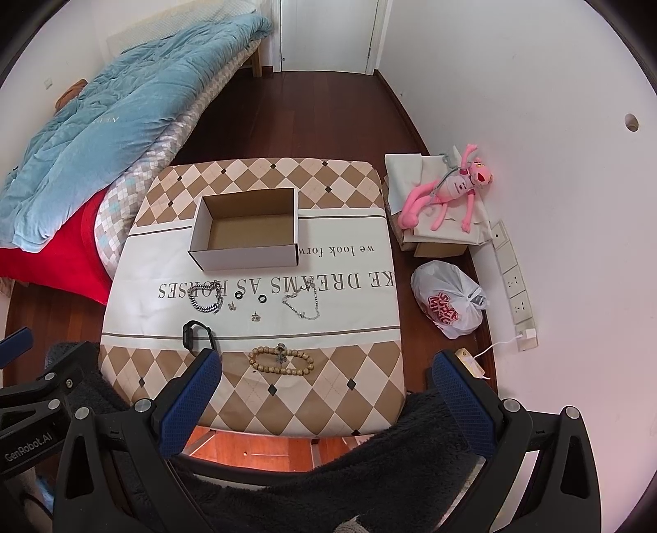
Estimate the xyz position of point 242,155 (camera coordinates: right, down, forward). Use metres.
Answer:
(-0.456, -0.678, 1.214)

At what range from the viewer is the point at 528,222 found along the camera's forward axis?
0.587m

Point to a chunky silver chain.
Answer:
[205, 297]

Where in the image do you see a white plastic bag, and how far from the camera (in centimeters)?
(450,304), 73.0 centimeters

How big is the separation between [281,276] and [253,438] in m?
0.601

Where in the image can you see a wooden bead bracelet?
(281, 361)

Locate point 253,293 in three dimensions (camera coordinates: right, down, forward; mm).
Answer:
(-124, 25, 423)

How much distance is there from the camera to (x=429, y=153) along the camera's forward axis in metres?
1.196

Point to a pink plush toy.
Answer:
(452, 193)

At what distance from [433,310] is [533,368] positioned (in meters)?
0.409

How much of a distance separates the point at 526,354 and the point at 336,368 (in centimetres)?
66.8

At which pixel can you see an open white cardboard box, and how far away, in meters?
(246,234), 0.467 meters

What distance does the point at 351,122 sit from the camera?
1411 millimetres

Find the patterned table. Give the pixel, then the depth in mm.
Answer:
[349, 287], 439 mm

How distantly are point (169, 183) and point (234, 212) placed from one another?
24.6 cm

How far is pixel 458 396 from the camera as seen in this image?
0.083m

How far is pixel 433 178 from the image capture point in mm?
921

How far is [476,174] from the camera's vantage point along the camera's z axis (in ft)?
2.347

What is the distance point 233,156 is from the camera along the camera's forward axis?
1205 mm

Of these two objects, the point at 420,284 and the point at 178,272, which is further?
the point at 420,284

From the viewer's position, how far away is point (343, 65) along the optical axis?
176.2cm

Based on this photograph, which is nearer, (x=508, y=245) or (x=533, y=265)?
(x=533, y=265)

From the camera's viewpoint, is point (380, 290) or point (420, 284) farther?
point (420, 284)
